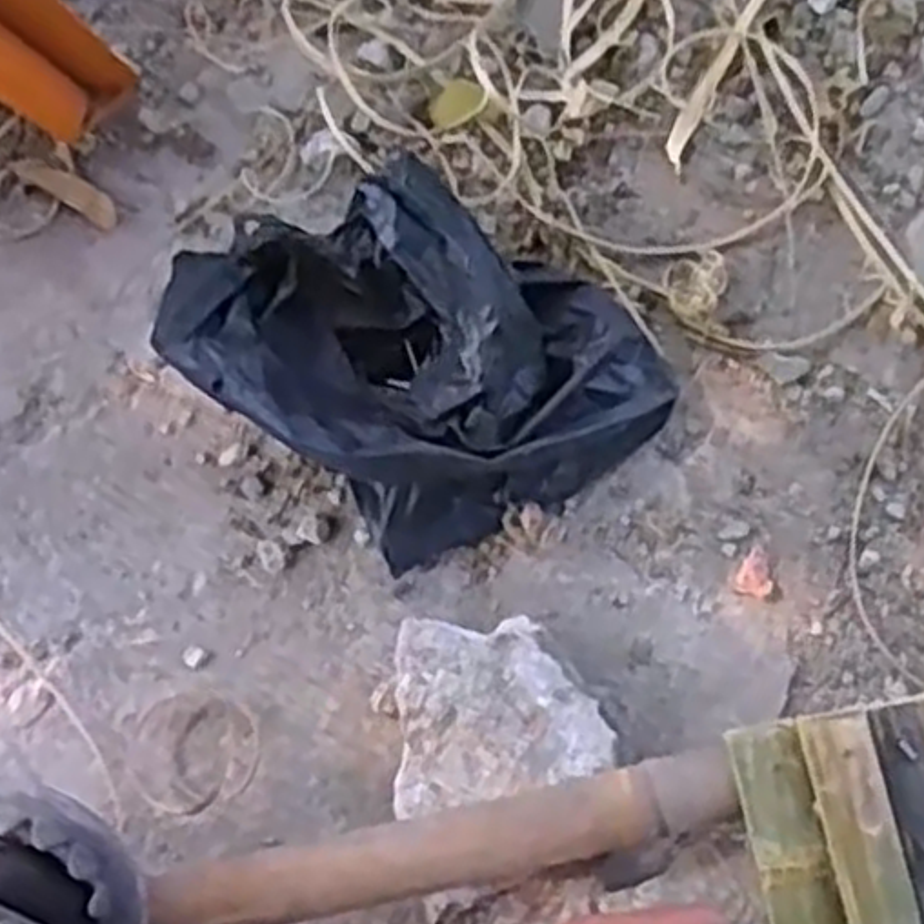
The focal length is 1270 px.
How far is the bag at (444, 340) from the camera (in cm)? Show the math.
Edge pixels: (261, 219), (568, 500)
Physical size ≈ 19.9 cm
Size in the image = √((568 − 261)² + (500 − 219)²) = 416 px
Depth = focal length × physical size / size in the image = 1270 × 19.9 / 416 = 60.8 cm
